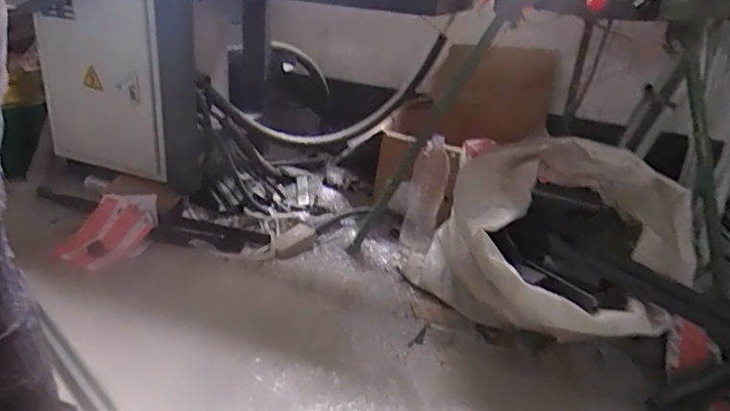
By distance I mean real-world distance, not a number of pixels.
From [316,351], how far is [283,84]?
111.0cm

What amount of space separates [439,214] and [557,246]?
0.411 metres

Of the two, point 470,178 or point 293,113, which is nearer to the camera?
point 470,178

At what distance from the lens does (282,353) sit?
3.365 feet

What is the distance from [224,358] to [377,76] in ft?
3.558

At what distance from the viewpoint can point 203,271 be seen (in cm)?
127.3

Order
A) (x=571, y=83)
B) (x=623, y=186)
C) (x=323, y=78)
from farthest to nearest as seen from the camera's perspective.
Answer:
(x=323, y=78)
(x=571, y=83)
(x=623, y=186)

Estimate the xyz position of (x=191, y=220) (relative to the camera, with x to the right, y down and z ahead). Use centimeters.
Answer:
(-46.9, 4.0, 145.2)

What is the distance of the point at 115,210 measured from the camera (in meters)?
1.354

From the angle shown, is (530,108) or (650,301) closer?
(650,301)

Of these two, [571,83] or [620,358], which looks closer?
[620,358]

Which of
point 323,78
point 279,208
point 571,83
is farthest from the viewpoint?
point 323,78

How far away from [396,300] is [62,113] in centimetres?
101.2

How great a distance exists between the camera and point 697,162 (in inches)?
43.71

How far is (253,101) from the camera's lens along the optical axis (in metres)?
1.821

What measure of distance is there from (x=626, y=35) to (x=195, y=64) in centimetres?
107.1

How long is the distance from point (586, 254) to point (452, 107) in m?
1.078

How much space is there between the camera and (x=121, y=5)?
1299mm

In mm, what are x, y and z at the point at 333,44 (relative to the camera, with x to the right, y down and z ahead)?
(-107, -552, 1841)

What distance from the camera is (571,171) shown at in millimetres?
1171

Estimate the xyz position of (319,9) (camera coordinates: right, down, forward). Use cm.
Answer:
(-15.6, -67.3, 184.0)

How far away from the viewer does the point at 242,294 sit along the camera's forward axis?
1.199 meters

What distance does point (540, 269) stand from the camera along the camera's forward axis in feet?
3.281
